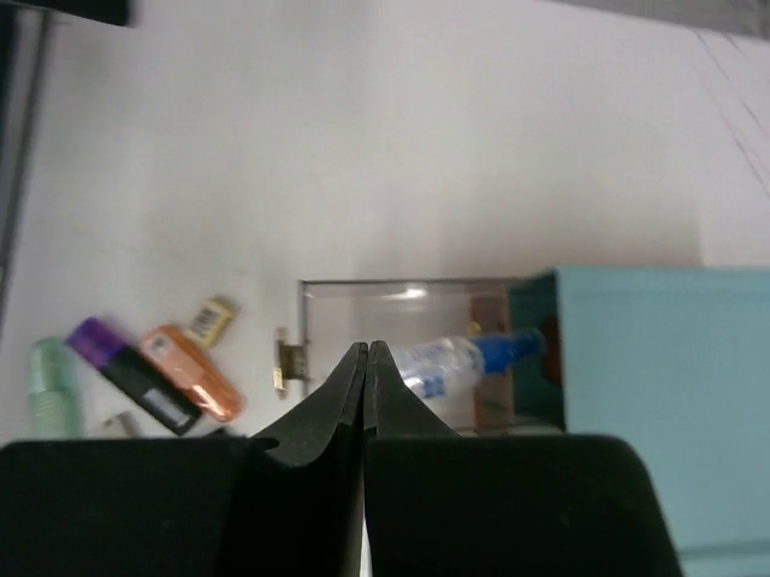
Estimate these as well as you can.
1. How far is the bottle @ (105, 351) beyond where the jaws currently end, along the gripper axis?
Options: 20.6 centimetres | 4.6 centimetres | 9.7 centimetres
9.7 centimetres
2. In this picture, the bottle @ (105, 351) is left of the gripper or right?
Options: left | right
left
